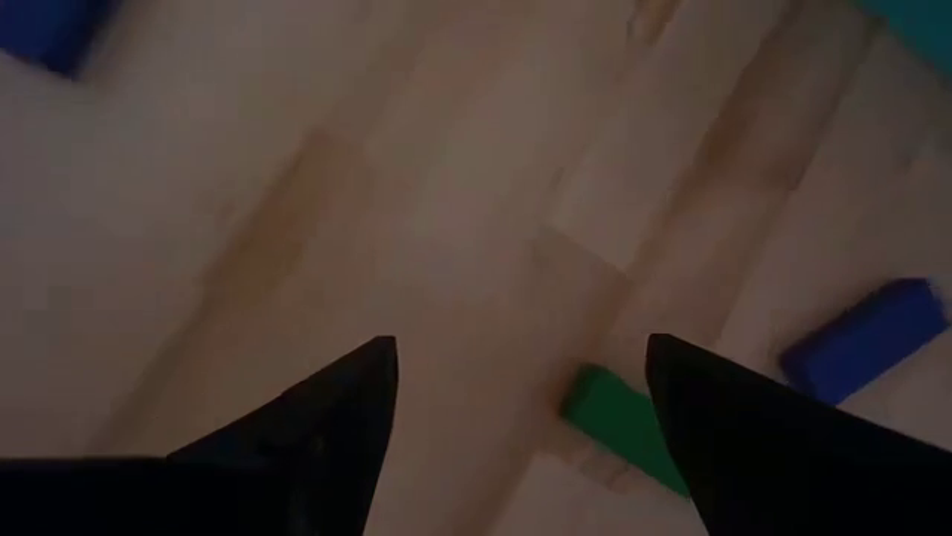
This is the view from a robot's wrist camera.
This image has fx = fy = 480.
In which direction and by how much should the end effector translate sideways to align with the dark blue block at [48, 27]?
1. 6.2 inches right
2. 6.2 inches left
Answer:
2
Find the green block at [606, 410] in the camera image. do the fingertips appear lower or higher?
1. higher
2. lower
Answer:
1
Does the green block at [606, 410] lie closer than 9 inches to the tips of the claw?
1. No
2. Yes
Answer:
2
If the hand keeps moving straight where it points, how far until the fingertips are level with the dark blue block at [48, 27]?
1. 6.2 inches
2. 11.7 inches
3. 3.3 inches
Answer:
3
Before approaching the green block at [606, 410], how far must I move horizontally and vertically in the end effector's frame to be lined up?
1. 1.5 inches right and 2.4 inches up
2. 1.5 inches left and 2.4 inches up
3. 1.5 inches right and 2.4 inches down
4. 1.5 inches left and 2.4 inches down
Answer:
3
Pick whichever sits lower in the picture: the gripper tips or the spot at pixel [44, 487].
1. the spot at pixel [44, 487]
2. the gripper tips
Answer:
1
